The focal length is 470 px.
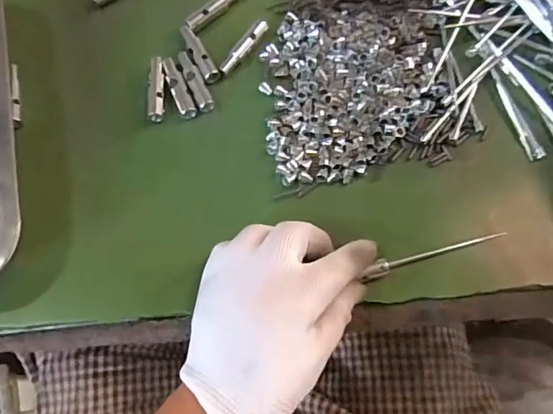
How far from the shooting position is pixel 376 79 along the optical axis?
345 millimetres

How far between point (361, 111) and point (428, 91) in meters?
0.049

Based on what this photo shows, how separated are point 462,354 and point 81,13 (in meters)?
0.439

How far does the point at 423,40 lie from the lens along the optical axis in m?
0.358

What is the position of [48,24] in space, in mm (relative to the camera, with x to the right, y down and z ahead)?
(-176, -139, 359)

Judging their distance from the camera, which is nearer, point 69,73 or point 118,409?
point 69,73

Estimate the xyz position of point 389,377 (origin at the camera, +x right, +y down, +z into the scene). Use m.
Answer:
(0.100, 0.153, 0.413)

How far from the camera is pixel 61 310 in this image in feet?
1.042

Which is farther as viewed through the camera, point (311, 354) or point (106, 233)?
point (106, 233)

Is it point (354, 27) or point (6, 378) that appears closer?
point (354, 27)

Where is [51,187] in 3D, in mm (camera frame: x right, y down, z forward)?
(-155, -13, 314)

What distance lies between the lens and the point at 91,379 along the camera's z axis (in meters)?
0.393

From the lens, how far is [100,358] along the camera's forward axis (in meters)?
0.400

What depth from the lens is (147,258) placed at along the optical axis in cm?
34.0

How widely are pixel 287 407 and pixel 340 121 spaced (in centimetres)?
19.6

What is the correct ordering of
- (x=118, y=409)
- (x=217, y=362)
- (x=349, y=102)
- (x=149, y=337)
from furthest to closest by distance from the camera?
(x=118, y=409) → (x=349, y=102) → (x=149, y=337) → (x=217, y=362)

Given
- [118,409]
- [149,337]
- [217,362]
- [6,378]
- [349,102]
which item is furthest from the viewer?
[6,378]

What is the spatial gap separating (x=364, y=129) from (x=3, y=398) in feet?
1.741

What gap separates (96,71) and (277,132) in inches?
5.84

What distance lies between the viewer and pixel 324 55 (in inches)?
13.97

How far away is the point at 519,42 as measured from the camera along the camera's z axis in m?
0.349

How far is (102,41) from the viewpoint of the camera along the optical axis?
36.9 cm

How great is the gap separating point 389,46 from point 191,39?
14.8 centimetres
